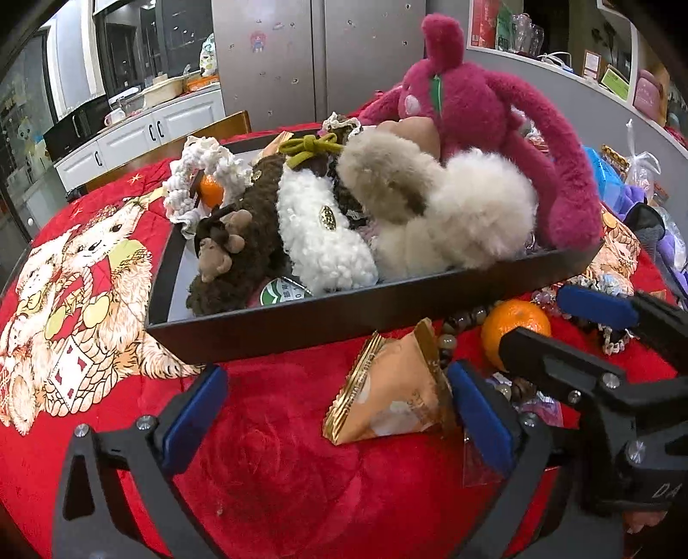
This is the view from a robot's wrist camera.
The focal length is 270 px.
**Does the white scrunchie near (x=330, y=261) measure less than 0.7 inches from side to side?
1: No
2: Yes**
1: No

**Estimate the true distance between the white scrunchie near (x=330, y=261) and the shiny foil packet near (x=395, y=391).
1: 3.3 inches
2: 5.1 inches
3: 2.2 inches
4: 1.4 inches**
3: 2.2 inches

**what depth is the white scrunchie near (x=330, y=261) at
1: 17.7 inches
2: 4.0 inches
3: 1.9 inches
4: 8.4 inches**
2: 4.0 inches

